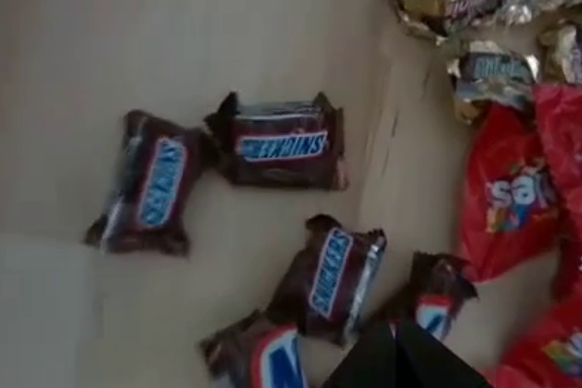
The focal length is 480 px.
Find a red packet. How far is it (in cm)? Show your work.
Position in the image: (509, 201)
Endpoints: (507, 271), (516, 112)
Size in the image = sqrt((516 - 507)**2 + (271 - 112)**2) = 159 px
Actual size ~ 6.1 cm
Depth = focal length * actual size / size in the image = 480 * 6.1 / 159 = 18.4 cm
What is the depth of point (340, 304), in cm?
16.9
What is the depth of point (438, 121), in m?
0.195
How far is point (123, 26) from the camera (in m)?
0.167
